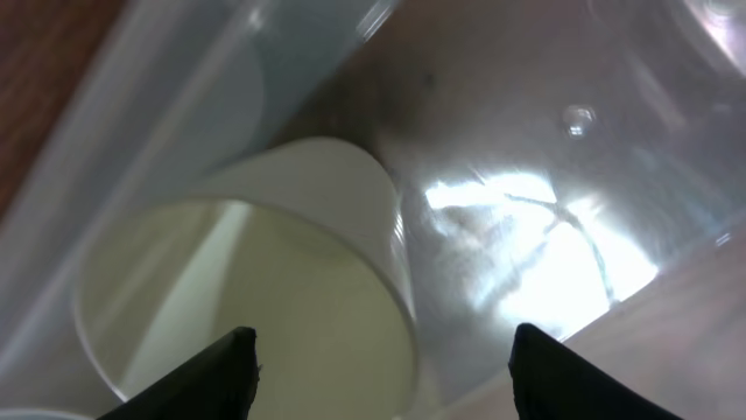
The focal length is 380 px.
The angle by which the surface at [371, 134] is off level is 0°.
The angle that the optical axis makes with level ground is 67°.
